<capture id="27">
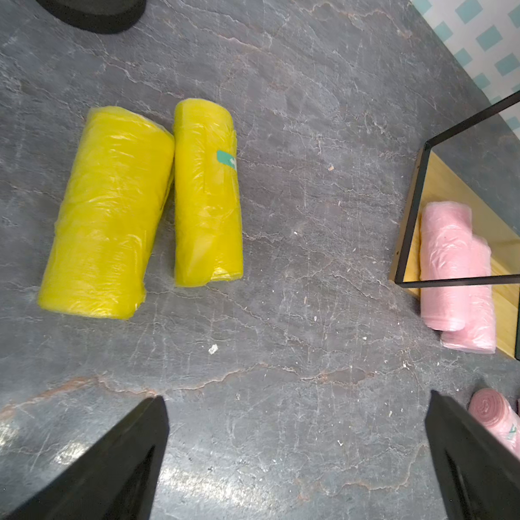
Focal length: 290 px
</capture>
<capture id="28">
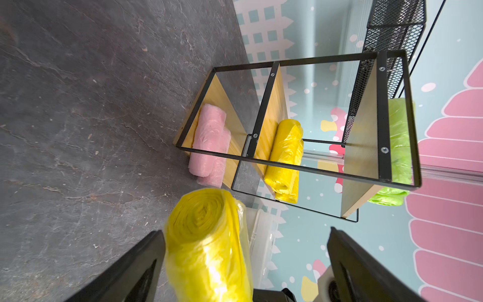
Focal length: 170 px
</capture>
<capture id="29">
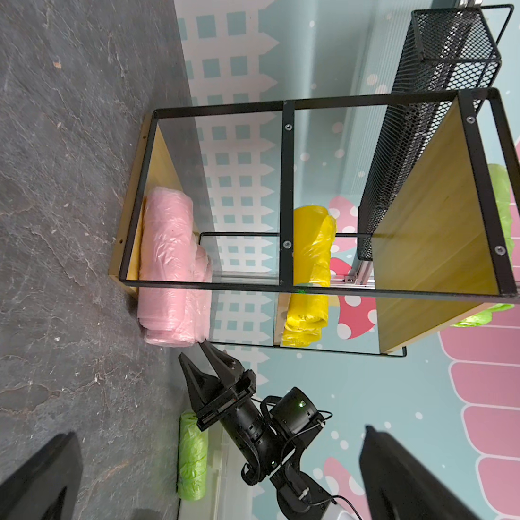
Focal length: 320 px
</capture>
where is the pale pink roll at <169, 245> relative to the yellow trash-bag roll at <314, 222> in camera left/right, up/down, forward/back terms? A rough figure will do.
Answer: left by 16 cm; down by 3 cm; back by 3 cm
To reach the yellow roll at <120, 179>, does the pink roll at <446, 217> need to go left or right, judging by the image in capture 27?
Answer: left
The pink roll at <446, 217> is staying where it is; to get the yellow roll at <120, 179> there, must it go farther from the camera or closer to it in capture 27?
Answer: farther
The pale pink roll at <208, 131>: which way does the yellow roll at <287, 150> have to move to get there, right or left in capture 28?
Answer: left
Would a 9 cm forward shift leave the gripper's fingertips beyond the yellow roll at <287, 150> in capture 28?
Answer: no
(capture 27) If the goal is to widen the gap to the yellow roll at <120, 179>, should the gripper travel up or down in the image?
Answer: down
